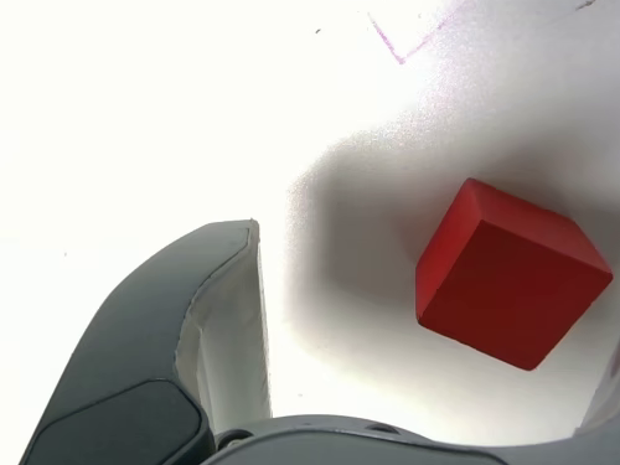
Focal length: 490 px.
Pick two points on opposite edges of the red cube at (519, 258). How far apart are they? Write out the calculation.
Real size ≈ 5.1 cm
Opposite edges: (480, 350), (541, 209)
Size in the image = √((541 − 480)² + (350 − 209)²) = 154 px
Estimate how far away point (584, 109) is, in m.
0.149
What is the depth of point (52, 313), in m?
0.260
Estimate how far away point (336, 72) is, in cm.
16.4
